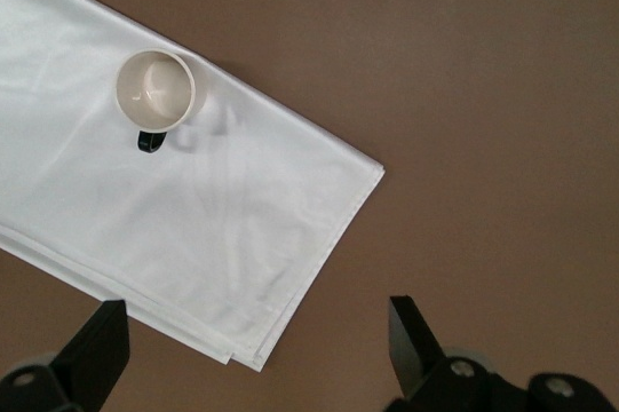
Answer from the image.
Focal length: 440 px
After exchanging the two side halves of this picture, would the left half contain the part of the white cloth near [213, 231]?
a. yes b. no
b
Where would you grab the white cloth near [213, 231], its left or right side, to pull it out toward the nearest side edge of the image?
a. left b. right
a
